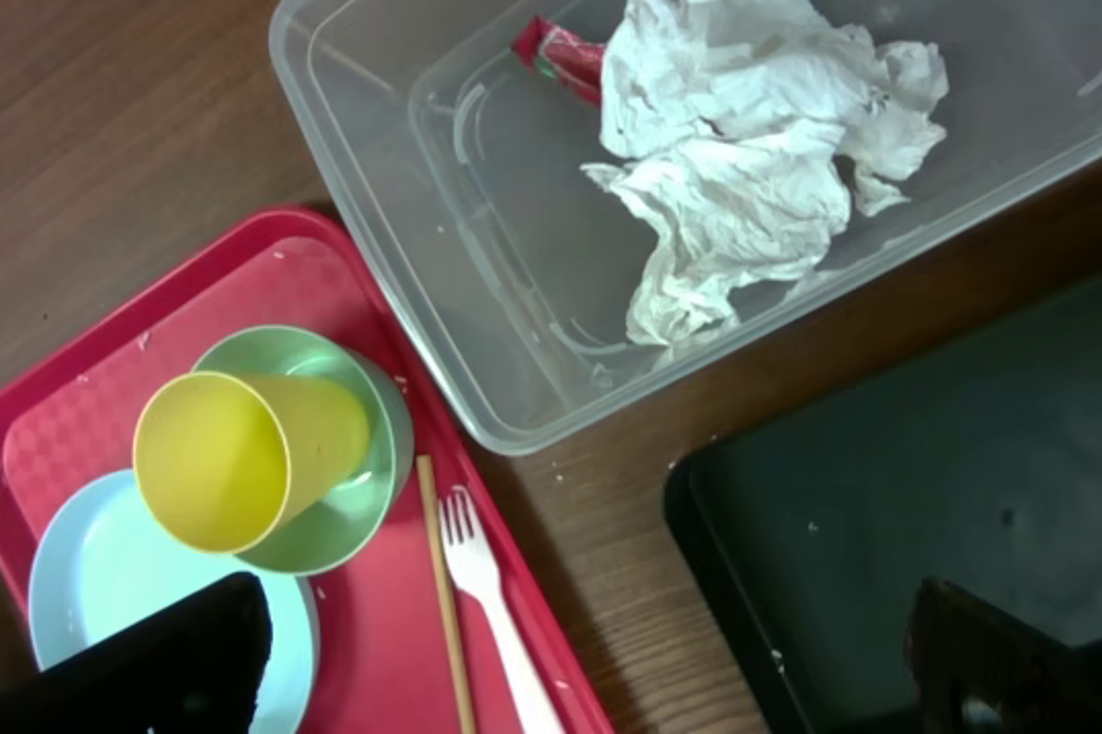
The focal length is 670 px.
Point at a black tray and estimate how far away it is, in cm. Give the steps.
Pixel: (1025, 468)
Opposite edges: (948, 345), (1081, 645)
Size in the image = sqrt((1081 - 948)^2 + (645 - 345)^2) = 328 px
True size ≈ 14.6 cm
Distance from the camera = focal length * true size / size in the image = 670 * 14.6 / 328 = 29.8 cm
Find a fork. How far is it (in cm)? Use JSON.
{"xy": [473, 562], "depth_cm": 33.8}
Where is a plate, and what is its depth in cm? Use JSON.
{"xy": [115, 568], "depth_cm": 39.1}
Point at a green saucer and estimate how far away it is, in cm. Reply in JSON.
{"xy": [327, 536], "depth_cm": 32.6}
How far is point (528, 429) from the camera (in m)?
0.240
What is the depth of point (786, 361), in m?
0.311
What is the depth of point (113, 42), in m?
0.369
